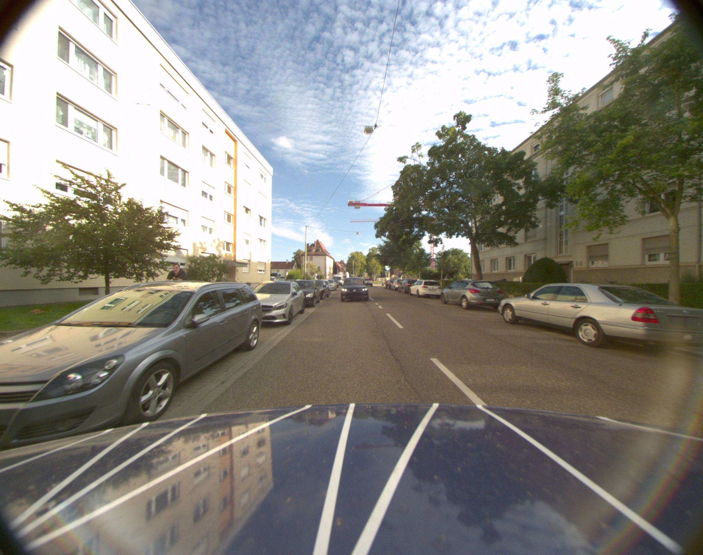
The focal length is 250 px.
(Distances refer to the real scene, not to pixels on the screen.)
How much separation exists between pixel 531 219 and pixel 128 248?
26412 millimetres

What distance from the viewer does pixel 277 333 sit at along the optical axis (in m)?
7.59

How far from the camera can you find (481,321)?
9.91 metres

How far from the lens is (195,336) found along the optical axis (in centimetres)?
335

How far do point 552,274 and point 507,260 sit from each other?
13.3m

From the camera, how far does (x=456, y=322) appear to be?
9537mm

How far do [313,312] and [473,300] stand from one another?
7618 millimetres

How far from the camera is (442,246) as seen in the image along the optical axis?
23625 millimetres

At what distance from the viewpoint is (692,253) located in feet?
43.8

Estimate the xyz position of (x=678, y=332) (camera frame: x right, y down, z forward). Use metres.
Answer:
(5.93, 0.94, 4.49)

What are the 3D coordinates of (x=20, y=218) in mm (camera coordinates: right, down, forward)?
(-12139, -2246, 9017)

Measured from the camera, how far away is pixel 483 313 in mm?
12952

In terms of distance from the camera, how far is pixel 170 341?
3.05m

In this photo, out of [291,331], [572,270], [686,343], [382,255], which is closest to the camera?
[686,343]

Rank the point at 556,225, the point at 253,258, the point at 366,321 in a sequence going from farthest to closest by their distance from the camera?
the point at 253,258 → the point at 556,225 → the point at 366,321

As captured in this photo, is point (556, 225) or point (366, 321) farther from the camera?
point (556, 225)

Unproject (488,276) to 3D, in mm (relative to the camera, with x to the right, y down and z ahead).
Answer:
(18146, -487, 32911)

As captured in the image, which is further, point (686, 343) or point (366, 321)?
point (366, 321)

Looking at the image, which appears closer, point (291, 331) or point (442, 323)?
point (291, 331)

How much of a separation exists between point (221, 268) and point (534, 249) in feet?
93.5

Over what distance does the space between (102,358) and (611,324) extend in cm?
823

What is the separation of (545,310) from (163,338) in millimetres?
8405

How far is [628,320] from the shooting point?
4.82 meters
